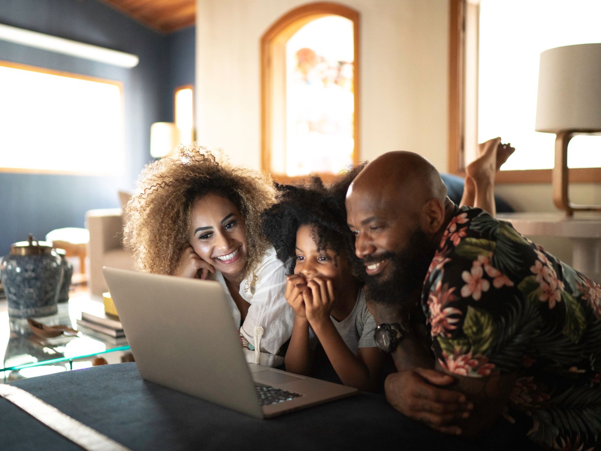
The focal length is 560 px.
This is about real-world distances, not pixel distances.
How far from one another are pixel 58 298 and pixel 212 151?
100 cm

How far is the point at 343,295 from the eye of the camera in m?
1.30

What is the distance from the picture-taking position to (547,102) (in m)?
2.34

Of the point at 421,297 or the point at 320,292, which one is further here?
the point at 320,292

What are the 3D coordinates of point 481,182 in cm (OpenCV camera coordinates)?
(62, -15, 191)

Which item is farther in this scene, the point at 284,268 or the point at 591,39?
the point at 591,39

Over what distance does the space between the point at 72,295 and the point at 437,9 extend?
3501 mm

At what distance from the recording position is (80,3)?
679 centimetres

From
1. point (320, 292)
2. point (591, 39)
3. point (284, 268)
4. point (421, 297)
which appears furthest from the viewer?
point (591, 39)

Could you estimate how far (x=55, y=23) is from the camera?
6.57 metres

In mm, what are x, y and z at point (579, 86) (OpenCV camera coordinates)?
(1128, -561, 2243)

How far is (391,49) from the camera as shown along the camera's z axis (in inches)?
155

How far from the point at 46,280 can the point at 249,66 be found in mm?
3334

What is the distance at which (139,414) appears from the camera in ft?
3.05

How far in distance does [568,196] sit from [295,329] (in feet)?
6.51

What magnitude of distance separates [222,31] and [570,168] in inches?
134

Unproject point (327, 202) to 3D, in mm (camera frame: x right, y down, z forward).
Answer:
(59, -50, 1232)

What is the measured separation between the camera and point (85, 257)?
19.4 feet

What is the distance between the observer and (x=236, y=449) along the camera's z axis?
793 mm

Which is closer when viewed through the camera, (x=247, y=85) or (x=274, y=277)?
(x=274, y=277)

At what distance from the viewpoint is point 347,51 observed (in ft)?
18.0

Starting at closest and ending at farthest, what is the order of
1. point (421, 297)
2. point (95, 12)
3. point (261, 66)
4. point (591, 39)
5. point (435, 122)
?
point (421, 297) → point (591, 39) → point (435, 122) → point (261, 66) → point (95, 12)

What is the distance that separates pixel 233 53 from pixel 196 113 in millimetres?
1816
